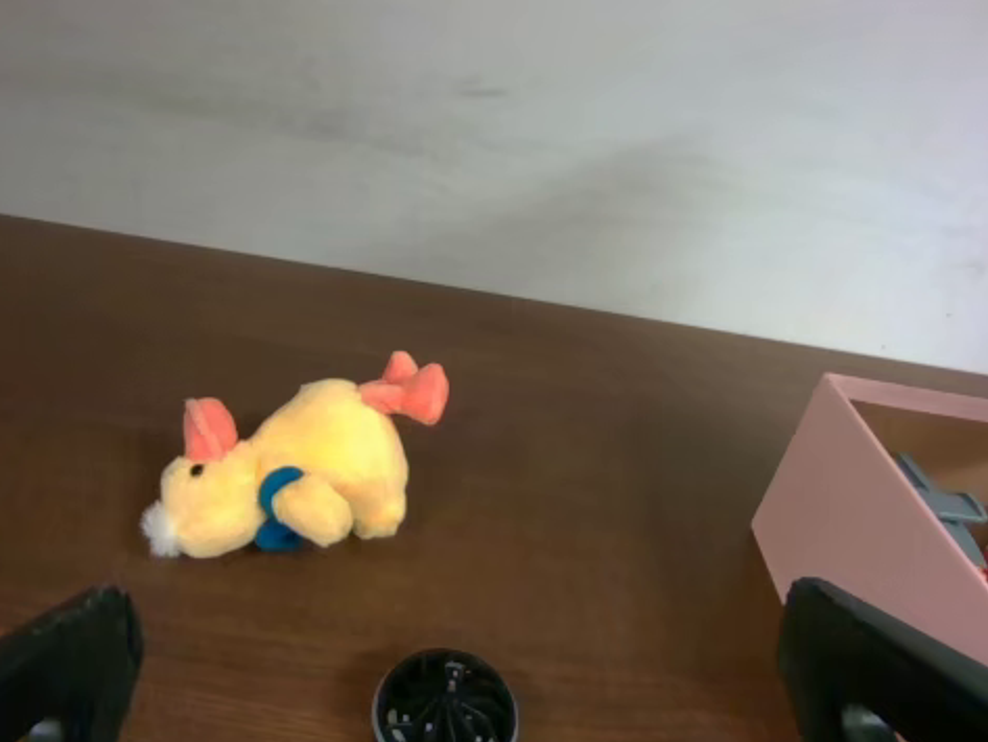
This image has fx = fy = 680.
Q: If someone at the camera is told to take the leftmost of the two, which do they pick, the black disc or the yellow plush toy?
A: the yellow plush toy
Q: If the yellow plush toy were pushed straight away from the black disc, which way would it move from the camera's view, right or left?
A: left
